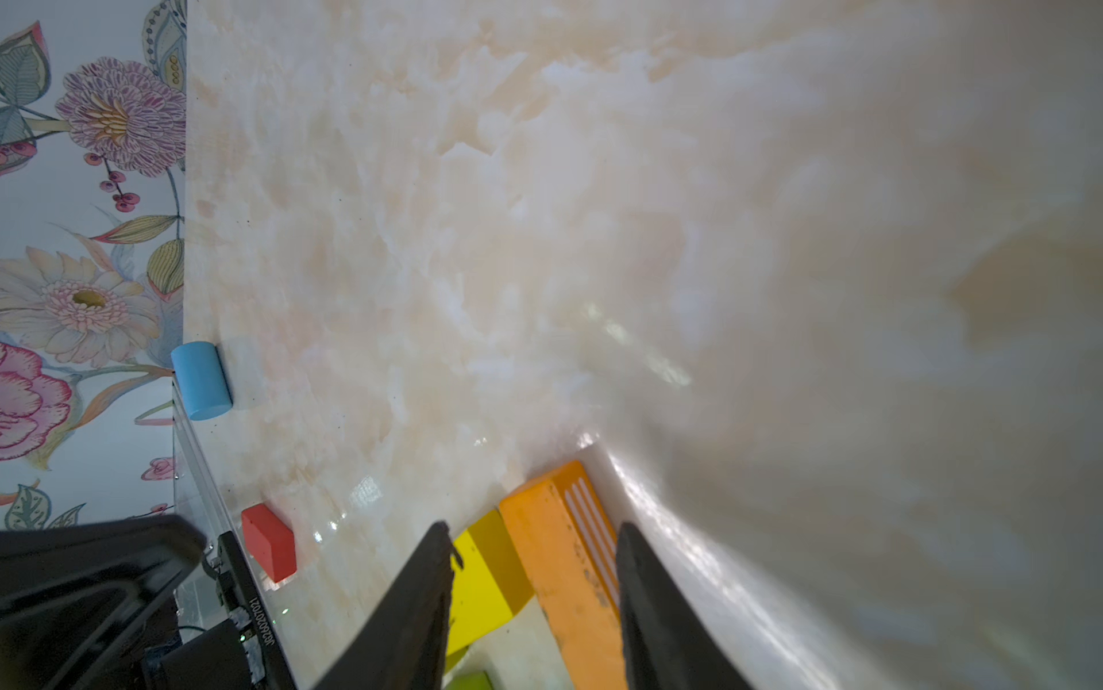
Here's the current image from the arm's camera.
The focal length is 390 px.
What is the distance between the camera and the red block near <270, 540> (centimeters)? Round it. 27
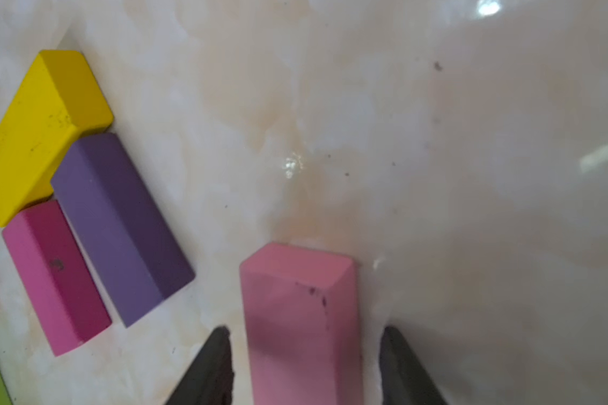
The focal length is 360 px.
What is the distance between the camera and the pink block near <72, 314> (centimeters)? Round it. 15
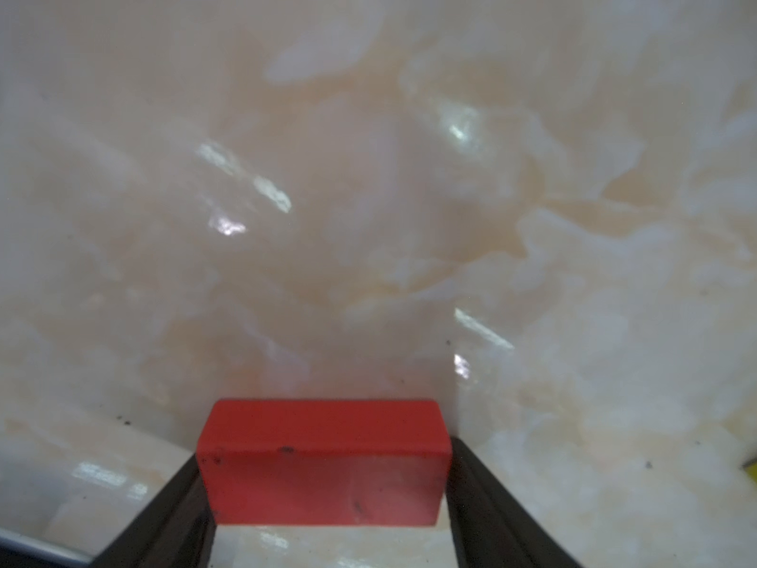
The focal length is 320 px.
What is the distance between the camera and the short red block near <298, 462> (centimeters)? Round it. 8
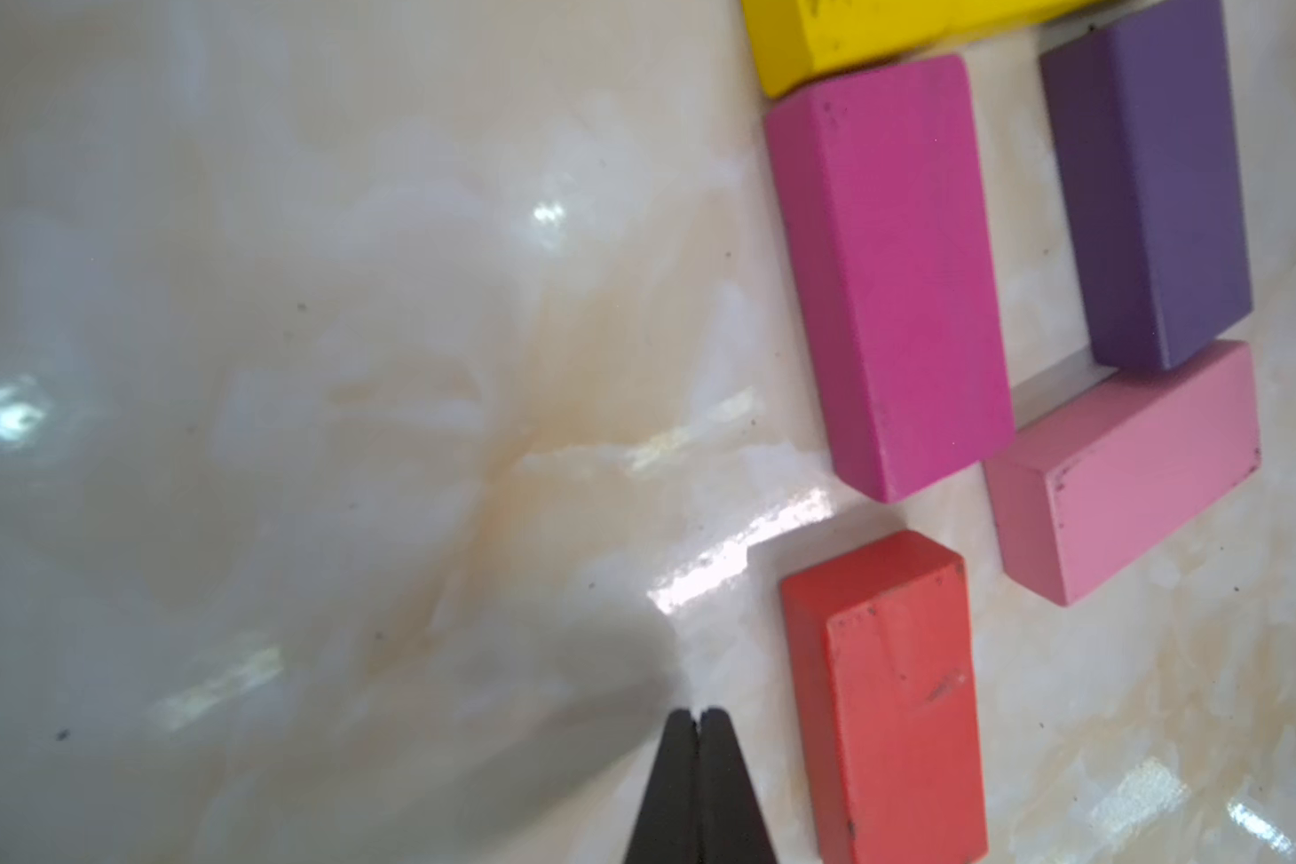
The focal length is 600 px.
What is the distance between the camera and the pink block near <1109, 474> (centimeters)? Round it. 11
